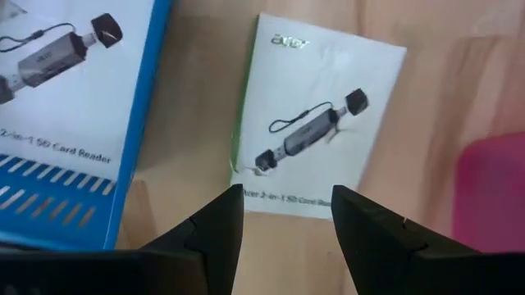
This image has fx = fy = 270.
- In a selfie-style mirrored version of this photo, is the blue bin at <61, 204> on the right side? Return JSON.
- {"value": "yes"}
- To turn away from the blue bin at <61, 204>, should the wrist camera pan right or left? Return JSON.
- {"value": "right"}
